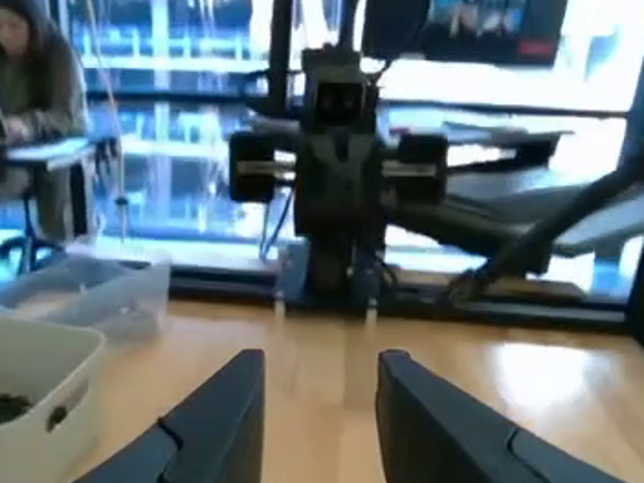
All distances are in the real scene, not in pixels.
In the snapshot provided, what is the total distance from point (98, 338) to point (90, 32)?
3273mm

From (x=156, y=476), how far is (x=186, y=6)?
3.49 metres

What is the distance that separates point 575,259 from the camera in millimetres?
831

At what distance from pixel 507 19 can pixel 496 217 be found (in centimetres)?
56.4

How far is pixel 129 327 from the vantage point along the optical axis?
601mm

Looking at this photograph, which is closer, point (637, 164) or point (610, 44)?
point (637, 164)

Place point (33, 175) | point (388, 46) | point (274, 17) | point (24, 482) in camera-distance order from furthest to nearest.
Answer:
point (33, 175)
point (274, 17)
point (388, 46)
point (24, 482)

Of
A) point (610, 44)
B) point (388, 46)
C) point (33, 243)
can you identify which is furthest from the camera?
point (610, 44)

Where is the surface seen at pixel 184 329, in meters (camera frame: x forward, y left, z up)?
(0.644, 0.154, -0.098)

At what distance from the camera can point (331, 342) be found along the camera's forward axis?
642 millimetres

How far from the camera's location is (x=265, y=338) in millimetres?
635

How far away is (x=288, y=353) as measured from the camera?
0.61 meters

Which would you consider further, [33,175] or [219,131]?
[219,131]

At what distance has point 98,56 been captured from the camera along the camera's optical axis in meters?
3.29

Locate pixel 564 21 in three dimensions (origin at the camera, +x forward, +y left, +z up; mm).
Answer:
(1412, -537, 491)

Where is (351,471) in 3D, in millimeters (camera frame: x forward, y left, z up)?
(441, -21, -172)

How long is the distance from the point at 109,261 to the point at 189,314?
0.12m

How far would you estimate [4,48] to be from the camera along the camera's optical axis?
2463 mm

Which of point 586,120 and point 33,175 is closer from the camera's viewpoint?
point 33,175

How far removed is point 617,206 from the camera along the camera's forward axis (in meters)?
0.76

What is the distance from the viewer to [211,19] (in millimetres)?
3242

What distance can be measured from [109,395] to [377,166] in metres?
0.31

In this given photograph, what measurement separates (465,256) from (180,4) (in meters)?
2.82
